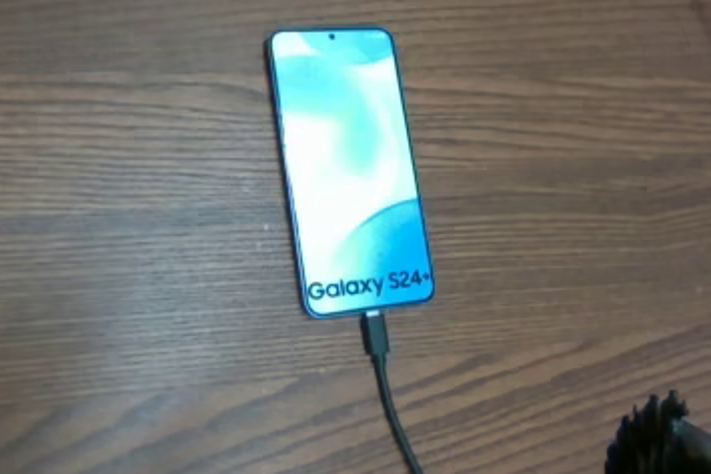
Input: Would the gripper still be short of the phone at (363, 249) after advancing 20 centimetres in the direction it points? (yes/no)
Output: Yes.
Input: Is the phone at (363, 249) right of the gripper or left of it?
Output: Right.
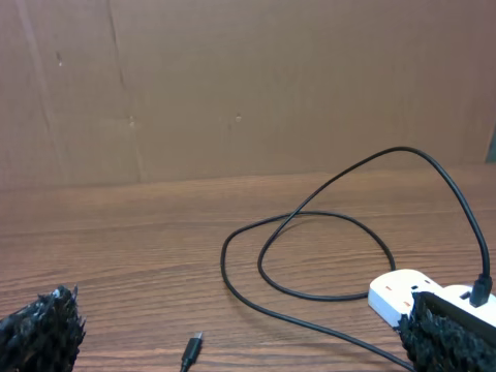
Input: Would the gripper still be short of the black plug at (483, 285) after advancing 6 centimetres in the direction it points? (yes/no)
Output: Yes.
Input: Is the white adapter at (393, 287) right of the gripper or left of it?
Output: Right.
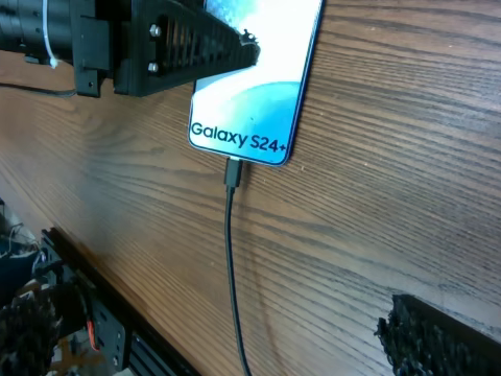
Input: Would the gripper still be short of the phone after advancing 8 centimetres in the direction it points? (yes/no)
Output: Yes.
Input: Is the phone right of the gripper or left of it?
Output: Right.
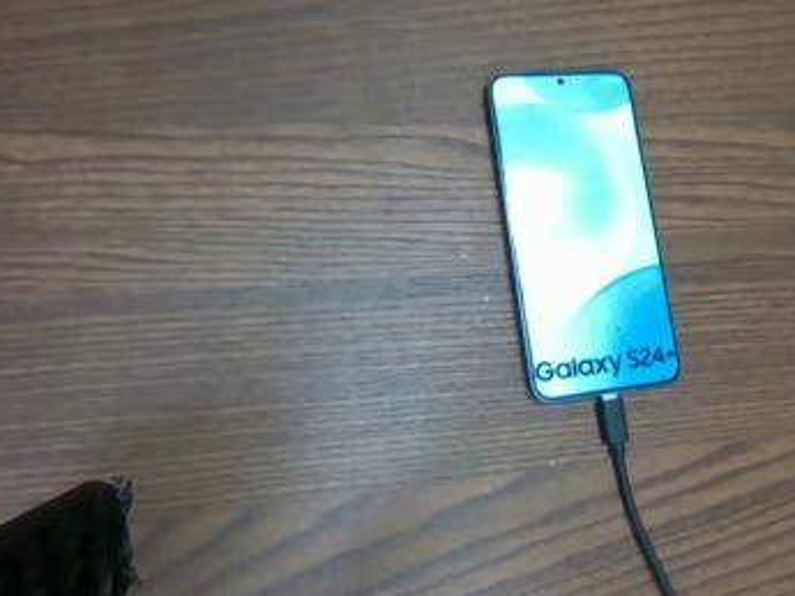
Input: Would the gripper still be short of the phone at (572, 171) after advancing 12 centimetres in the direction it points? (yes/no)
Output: Yes.
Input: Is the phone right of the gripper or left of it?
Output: Right.
